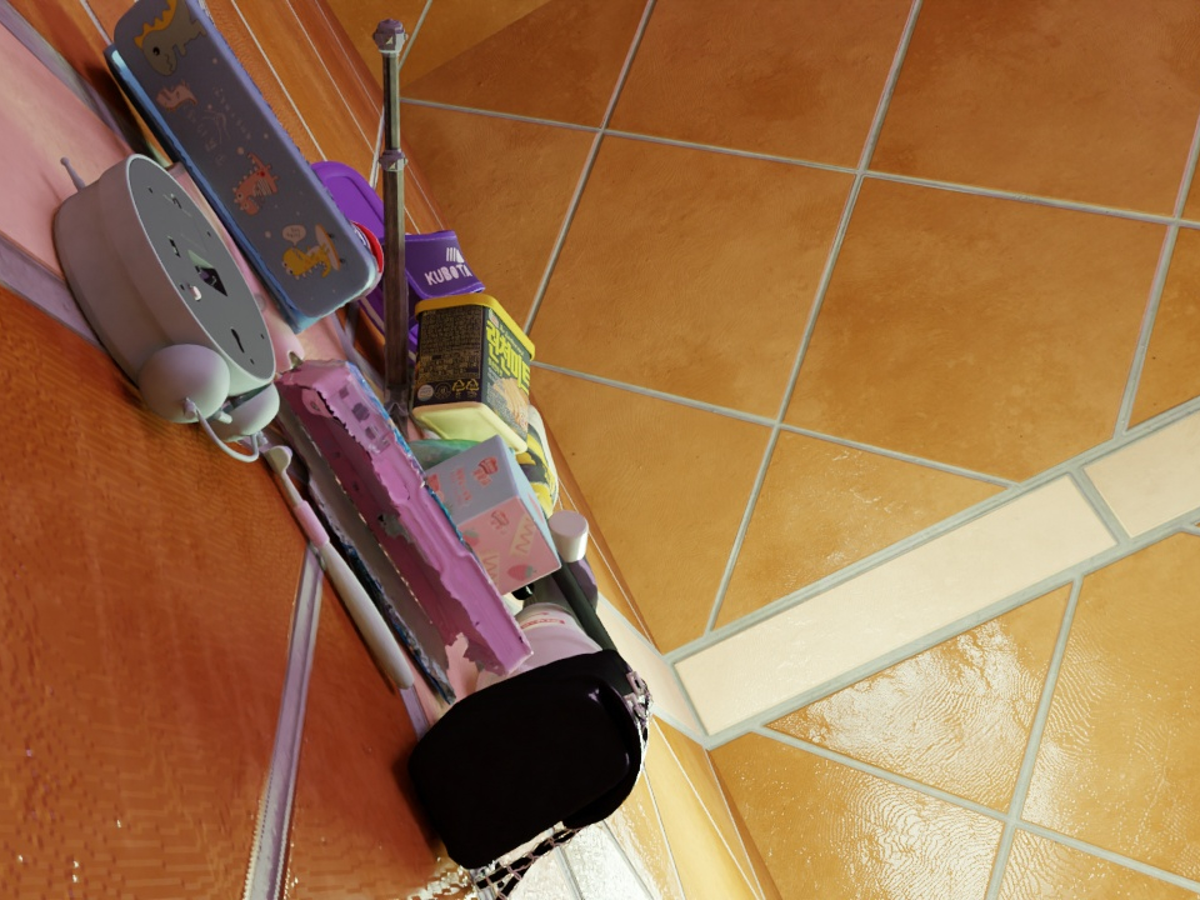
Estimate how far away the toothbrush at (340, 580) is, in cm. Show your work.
Edges: (270, 446), (408, 689)
Real size across the line of sight ≈ 15.5 cm
Size in pixels = √((408 − 270)² + (689 − 446)²) = 279 px
Focal length ≈ 1150 px
Depth = focal length × real size ÷ size in pixels = 1150 × 15.5 ÷ 279 = 63.9 cm
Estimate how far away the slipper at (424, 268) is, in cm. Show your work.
Edges: (311, 163), (414, 351)
Real size across the line of sight ≈ 20.6 cm
Size in pixels = √((414 − 311)² + (351 − 163)²) = 214 px
Depth = focal length × real size ÷ size in pixels = 1150 × 20.6 ÷ 214 = 110.7 cm
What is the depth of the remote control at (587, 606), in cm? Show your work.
Edges: (561, 561), (607, 650)
Real size across the line of sight ≈ 8.4 cm
Size in pixels = √((607 − 561)² + (650 − 561)²) = 100 px
Depth = focal length × real size ÷ size in pixels = 1150 × 8.4 ÷ 100 = 96.6 cm
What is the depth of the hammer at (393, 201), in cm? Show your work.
Edges: (387, 18), (398, 429)
Real size across the line of sight ≈ 33.3 cm
Size in pixels = √((398 − 387)² + (429 − 18)²) = 411 px
Depth = focal length × real size ÷ size in pixels = 1150 × 33.3 ÷ 411 = 93.2 cm
